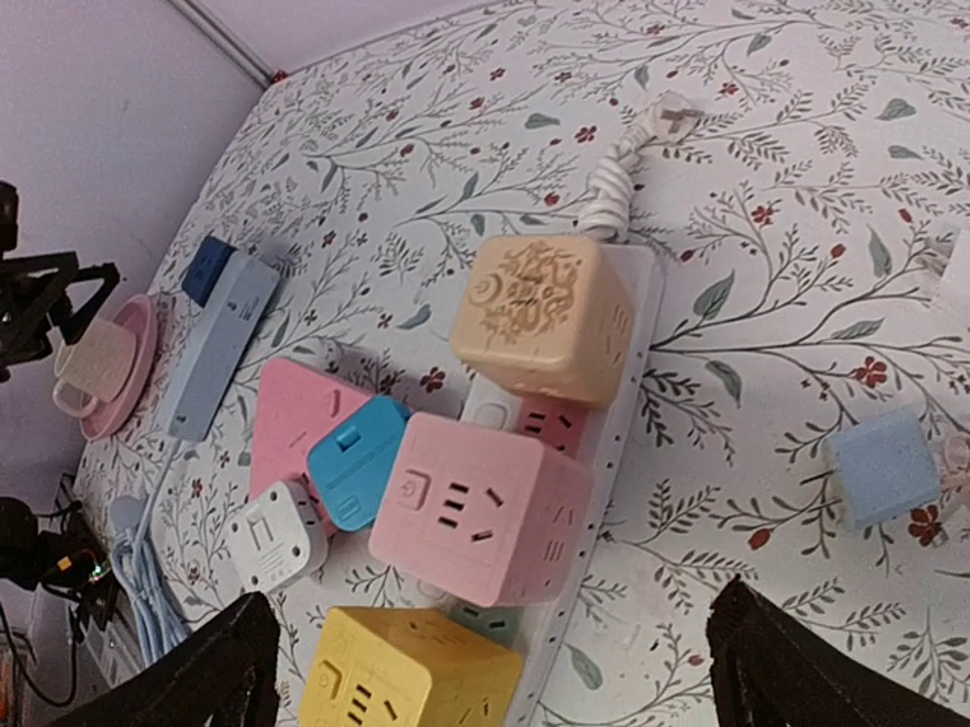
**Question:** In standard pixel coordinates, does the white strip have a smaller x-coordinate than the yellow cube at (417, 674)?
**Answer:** No.

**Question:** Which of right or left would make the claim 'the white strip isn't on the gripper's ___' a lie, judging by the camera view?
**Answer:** Right.

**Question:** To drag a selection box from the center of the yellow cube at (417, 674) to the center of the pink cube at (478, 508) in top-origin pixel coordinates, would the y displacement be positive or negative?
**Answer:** Negative.

